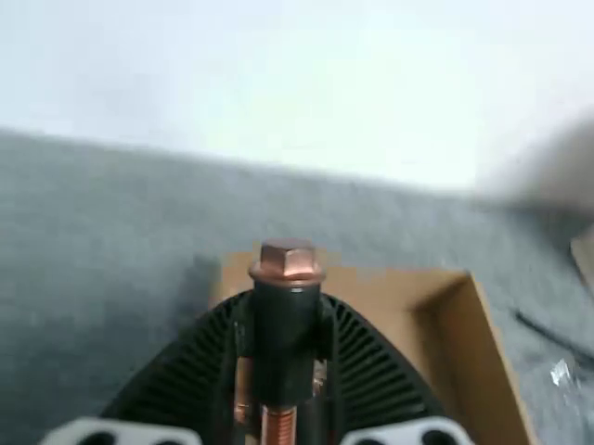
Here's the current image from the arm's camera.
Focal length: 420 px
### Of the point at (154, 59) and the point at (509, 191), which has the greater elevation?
the point at (154, 59)

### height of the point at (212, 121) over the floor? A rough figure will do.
roughly 5 cm

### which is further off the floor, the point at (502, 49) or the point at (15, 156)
the point at (502, 49)

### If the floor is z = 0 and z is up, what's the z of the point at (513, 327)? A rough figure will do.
roughly 0 cm

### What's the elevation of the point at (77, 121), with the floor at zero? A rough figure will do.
roughly 3 cm

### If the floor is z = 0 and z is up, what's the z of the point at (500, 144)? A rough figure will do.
roughly 7 cm

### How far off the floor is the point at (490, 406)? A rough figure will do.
roughly 3 cm

